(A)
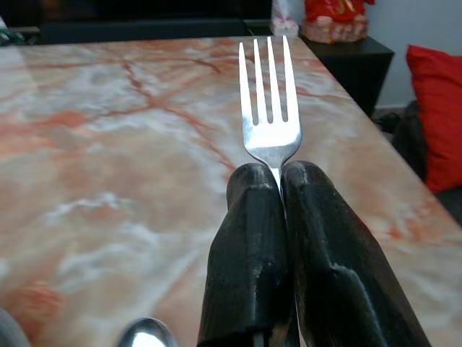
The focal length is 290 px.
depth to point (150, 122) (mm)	402
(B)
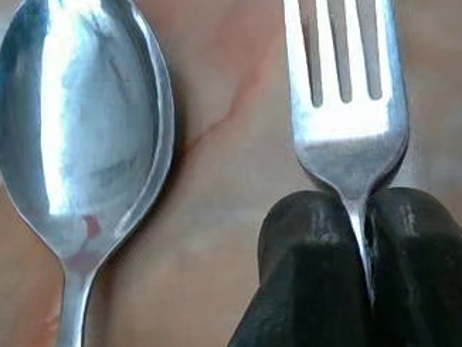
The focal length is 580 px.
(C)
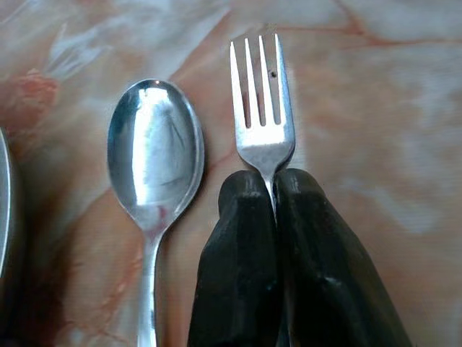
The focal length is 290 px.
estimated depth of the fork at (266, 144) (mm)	120
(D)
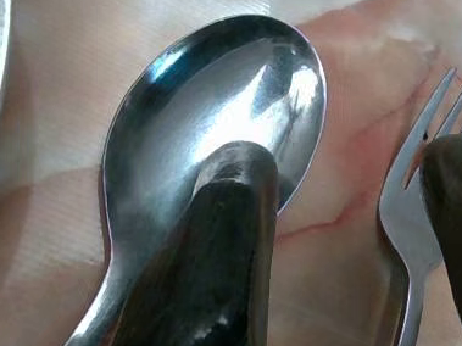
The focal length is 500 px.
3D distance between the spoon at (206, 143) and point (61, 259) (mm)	40
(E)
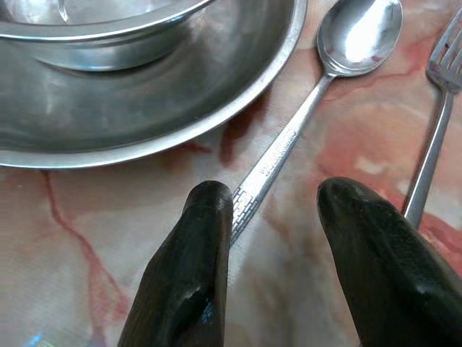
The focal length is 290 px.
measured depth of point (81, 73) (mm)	127
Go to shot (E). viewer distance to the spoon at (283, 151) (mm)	133
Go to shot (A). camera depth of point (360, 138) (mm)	362
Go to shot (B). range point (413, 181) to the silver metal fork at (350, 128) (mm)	18
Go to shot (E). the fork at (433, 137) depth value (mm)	148
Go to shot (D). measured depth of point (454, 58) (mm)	153
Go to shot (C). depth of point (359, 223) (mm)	102
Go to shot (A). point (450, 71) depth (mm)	803
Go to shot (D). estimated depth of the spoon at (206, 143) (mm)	115
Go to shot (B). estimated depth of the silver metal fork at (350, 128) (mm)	120
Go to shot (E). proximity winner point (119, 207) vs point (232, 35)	point (119, 207)
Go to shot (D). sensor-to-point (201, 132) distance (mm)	115
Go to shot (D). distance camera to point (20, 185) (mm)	100
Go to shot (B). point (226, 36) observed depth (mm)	137
